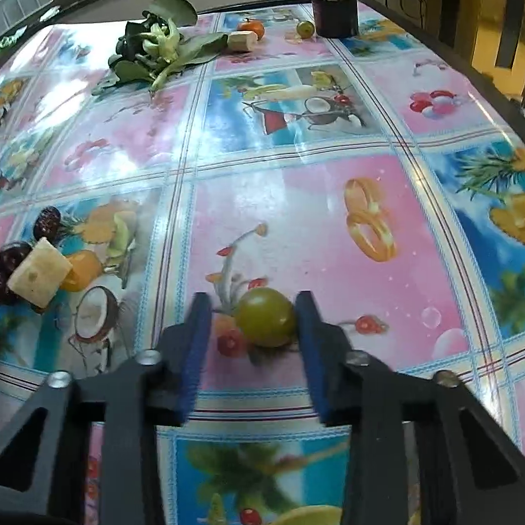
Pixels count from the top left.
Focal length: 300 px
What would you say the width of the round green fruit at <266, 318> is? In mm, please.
23 mm.
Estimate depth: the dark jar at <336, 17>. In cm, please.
29.1 cm.
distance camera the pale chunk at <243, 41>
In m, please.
0.298 m.
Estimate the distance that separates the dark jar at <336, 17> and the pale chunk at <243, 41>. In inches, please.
4.7 in.
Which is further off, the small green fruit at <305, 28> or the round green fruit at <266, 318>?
The small green fruit.
